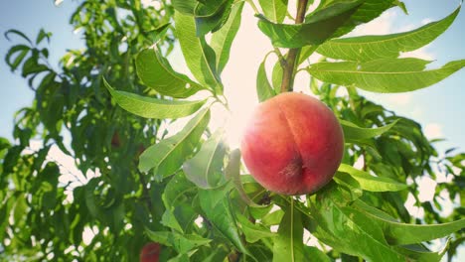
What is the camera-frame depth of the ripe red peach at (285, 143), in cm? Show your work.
Edge pixels: (240, 143), (344, 143)
Actual size across the line of sight ≈ 7.0 cm
Size in pixels = 344 - 240 = 104 px
Focal length ≈ 340 px
Distance from the camera = focal length · actual size / size in pixels = 340 · 7.0 / 104 = 22.9 cm
